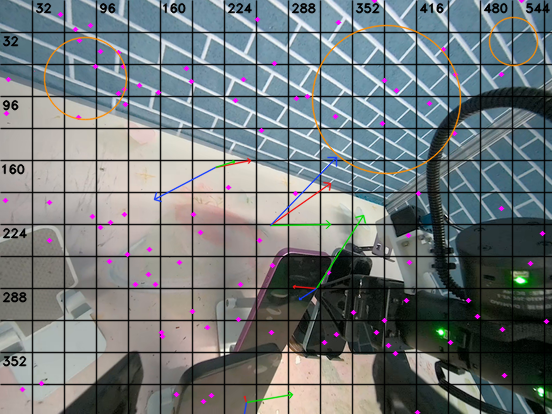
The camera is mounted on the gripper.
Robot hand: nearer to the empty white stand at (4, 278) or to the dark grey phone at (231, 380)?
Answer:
the dark grey phone
